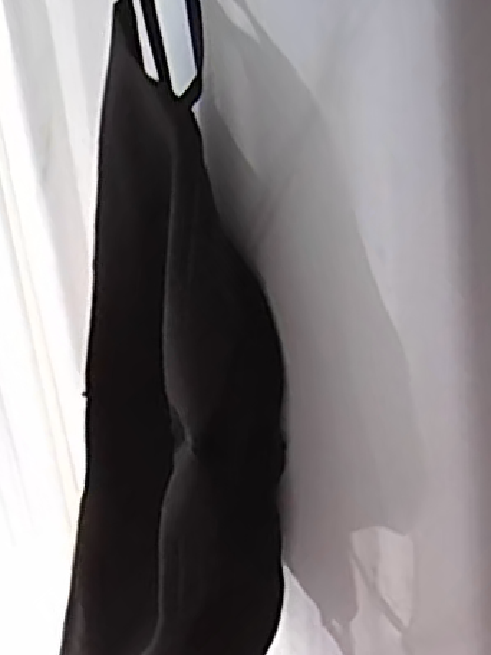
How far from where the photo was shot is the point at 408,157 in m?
0.241

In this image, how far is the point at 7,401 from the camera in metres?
0.410

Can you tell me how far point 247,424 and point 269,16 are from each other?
130 millimetres

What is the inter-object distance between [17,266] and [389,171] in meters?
0.222

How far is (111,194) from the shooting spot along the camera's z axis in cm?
30.1

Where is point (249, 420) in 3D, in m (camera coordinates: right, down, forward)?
(0.001, 0.031, 0.292)

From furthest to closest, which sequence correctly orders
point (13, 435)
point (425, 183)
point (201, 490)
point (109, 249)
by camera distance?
point (13, 435) > point (109, 249) > point (201, 490) > point (425, 183)

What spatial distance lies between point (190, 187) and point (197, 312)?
0.037 m

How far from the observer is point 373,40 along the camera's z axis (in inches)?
9.41

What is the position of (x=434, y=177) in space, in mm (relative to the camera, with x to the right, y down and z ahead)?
(50, -40, 236)

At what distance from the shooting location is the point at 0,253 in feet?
1.340

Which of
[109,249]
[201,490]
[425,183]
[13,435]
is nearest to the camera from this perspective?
[425,183]

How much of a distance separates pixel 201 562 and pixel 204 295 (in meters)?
0.084

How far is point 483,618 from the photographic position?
0.269m

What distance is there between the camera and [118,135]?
11.56 inches

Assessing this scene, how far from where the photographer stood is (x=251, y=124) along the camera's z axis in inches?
11.25

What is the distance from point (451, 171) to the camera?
232 mm

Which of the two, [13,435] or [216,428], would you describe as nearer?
[216,428]

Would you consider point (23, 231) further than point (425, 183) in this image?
Yes

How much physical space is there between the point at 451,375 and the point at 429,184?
5.7cm

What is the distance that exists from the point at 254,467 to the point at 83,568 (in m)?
0.077

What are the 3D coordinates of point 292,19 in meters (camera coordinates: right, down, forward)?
(0.015, -0.096, 0.281)
